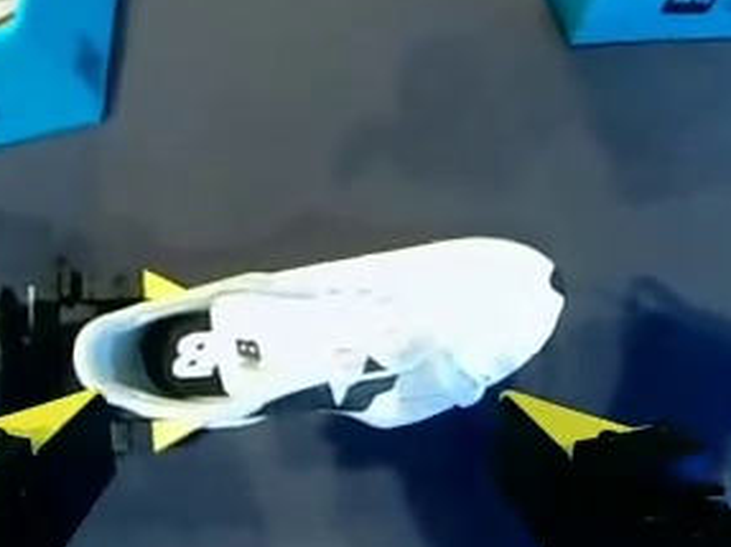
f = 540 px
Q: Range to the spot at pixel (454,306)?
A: The spot at pixel (454,306) sits about 29.5 cm away.
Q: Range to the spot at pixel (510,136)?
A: The spot at pixel (510,136) sits about 39.1 cm away.
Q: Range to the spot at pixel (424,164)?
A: The spot at pixel (424,164) sits about 39.0 cm away.
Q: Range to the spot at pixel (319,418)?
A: The spot at pixel (319,418) sits about 35.7 cm away.
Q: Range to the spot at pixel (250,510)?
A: The spot at pixel (250,510) sits about 34.6 cm away.
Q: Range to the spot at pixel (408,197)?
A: The spot at pixel (408,197) sits about 38.6 cm away.
